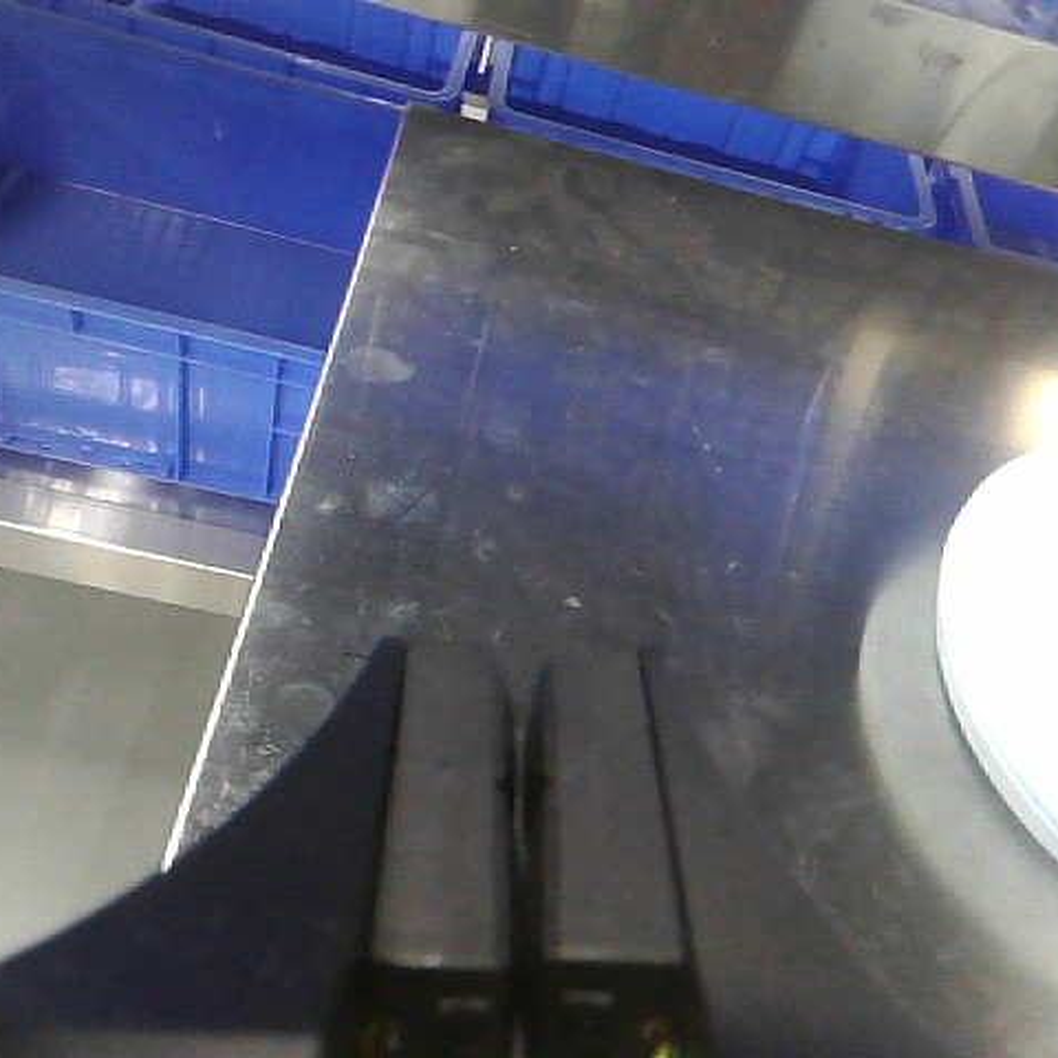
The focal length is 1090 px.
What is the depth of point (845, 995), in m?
0.067
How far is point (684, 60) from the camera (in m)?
0.451
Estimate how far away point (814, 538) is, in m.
0.378
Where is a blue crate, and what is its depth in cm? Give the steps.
Position in the image: (560, 98)
Endpoints: (492, 78), (934, 199)
Size in the image = √((934 - 492)² + (199 - 78)²) = 458 px
Actual size ≈ 41.9 cm
Distance from the camera = focal length × actual size / size in the image = 1090 × 41.9 / 458 = 99.7 cm
